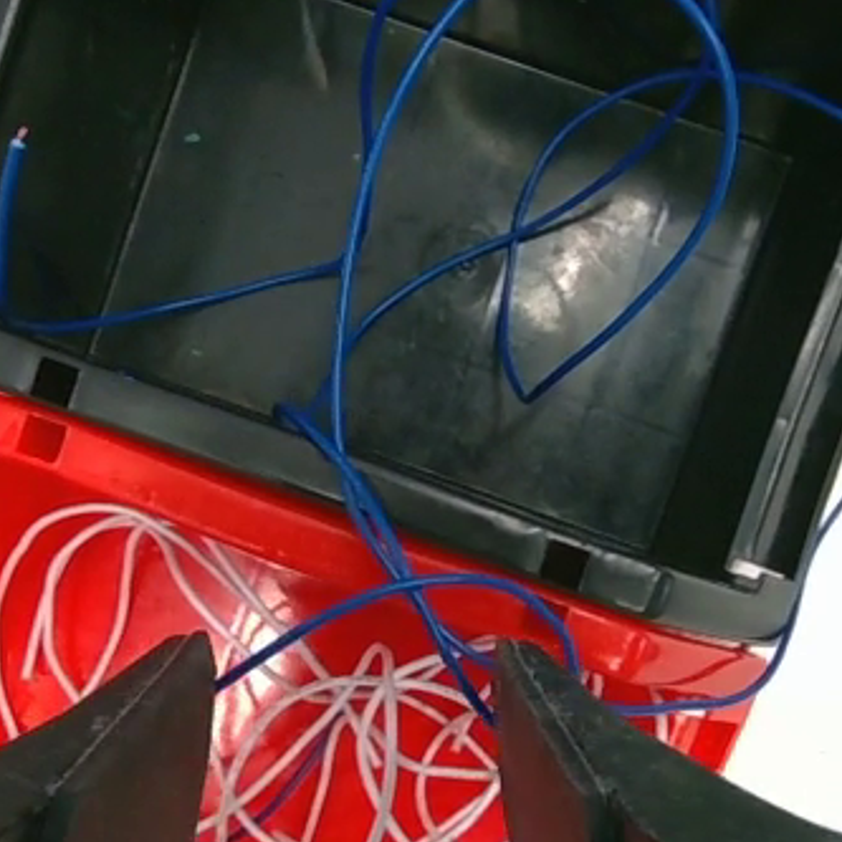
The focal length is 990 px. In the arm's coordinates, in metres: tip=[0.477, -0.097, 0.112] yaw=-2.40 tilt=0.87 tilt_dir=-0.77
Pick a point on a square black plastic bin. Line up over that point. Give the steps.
Square black plastic bin: at (175, 67)
Spot straight below the gripper: (391, 609)
Error right in the image ≈ -0.049 m
Error up in the image ≈ 0.127 m
Image right, in the arm's axes = (cos(yaw), sin(yaw)) = (cos(-2.40), sin(-2.40)) = (-0.737, -0.675)
Image up, in the arm's axes = (-sin(yaw), cos(yaw)) = (0.675, -0.737)
Move = error right * image right + error up * image up = -0.049 * (-0.737, -0.675) + 0.127 * (0.675, -0.737) = (0.122, -0.061) m
New position = tip + move = (0.477, -0.097) + (0.122, -0.061) = (0.599, -0.158) m
Length of the move = sqrt(0.122^2 + (-0.061)^2) = 0.136 m
Already lined up (within 0.02 m)? 0.136 >= 0.02, so no
